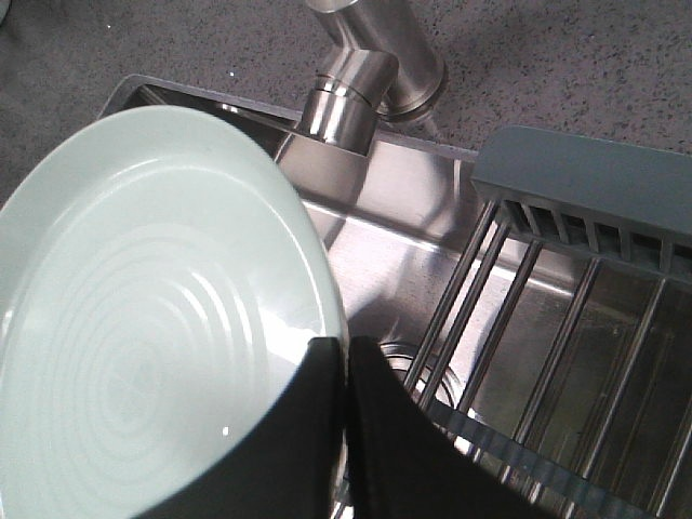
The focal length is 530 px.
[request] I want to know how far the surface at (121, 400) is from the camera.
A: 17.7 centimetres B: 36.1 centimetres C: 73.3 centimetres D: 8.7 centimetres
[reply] A: 17.7 centimetres
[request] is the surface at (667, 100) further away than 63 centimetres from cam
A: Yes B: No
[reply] B: No
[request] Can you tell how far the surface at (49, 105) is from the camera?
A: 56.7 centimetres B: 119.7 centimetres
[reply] A: 56.7 centimetres
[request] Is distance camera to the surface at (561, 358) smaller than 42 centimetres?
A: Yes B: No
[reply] A: Yes
